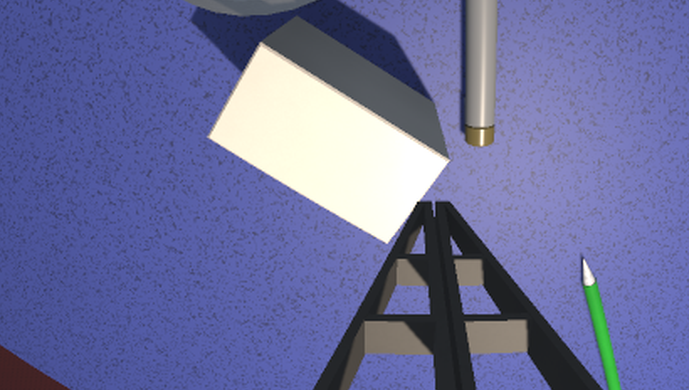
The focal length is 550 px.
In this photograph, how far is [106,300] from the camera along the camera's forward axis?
0.996 feet

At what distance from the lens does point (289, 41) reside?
185 millimetres

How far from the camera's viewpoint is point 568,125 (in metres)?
0.236

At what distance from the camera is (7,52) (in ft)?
0.800

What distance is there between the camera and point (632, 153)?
0.786 ft

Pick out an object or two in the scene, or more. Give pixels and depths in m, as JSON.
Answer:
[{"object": "pen", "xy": [602, 337], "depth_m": 0.278}, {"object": "marker", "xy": [481, 46], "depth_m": 0.212}, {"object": "box", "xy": [333, 128], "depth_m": 0.174}]

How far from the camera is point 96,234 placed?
11.18 inches

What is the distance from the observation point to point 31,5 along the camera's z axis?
0.233 metres

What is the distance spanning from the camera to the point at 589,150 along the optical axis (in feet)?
0.790

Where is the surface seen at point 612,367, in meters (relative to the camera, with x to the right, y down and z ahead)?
(0.154, 0.106, 0.288)
